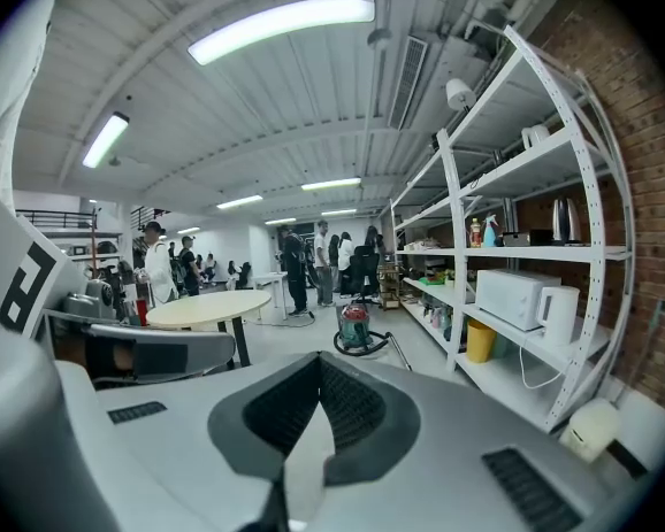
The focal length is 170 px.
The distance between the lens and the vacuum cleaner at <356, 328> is 1.8 m.
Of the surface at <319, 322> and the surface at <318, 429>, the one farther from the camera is the surface at <319, 322>.
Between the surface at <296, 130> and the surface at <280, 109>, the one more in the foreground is the surface at <280, 109>.
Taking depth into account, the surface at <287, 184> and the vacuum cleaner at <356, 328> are 3.7 m apart.
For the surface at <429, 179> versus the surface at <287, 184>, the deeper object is the surface at <287, 184>.
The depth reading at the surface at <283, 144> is 2.1 m.
